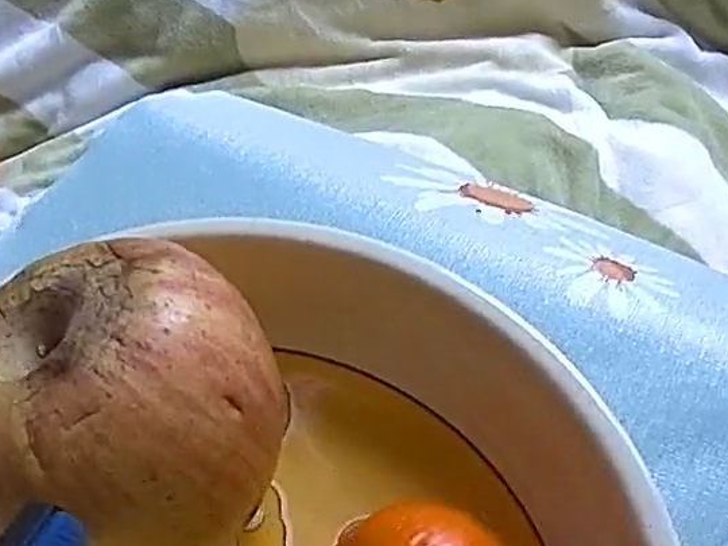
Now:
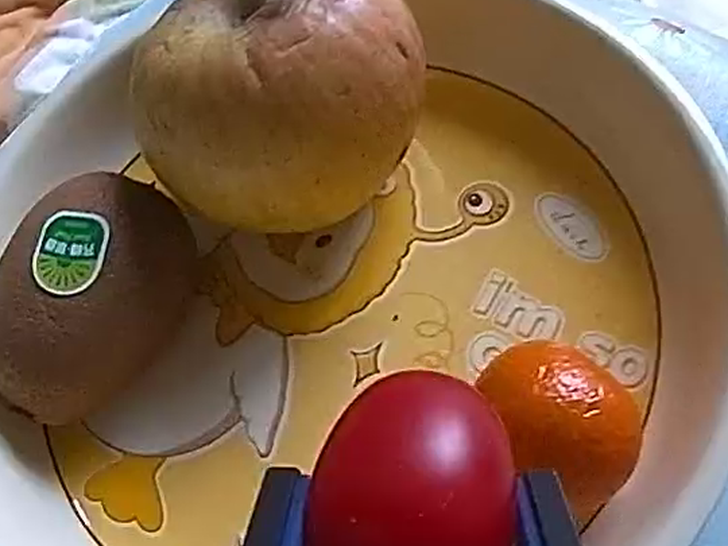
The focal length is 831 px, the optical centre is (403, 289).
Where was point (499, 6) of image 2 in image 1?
[383, 288]
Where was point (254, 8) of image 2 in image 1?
[50, 345]
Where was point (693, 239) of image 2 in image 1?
out of view
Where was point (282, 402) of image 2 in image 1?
out of view
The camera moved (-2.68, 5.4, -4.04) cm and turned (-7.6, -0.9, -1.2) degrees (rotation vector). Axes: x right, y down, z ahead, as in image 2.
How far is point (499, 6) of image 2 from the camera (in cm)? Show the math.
Same point in image 1: (383, 288)
Lens distortion: too large to triangulate
Estimated depth ≈ 21.7 cm
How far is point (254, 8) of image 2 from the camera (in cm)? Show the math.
Same point in image 1: (50, 345)
Lens distortion: too large to triangulate
Estimated depth ≈ 17.9 cm
